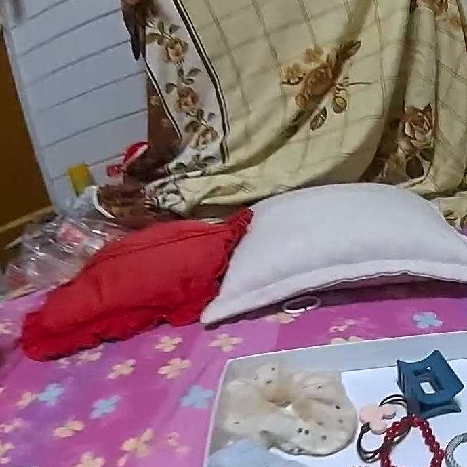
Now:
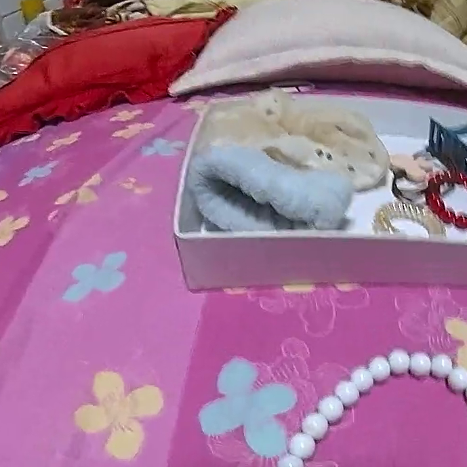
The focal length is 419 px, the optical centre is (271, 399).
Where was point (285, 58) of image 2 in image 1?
[290, 285]
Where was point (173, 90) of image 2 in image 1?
[203, 319]
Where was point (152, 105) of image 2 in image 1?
[189, 330]
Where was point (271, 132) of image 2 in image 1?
[267, 409]
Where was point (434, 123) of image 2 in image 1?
[400, 362]
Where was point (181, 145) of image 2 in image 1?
[210, 395]
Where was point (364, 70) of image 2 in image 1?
[358, 284]
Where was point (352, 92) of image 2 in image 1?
[350, 306]
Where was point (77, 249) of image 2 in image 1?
out of view
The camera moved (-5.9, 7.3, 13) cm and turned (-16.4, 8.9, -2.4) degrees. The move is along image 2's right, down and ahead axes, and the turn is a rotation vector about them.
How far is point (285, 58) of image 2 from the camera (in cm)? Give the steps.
In image 1: (290, 285)
Lens distortion: too large to triangulate
Depth by eye ≈ 34.4 cm
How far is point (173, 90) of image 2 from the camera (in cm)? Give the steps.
In image 1: (203, 319)
Lens distortion: too large to triangulate
Depth by eye ≈ 35.5 cm
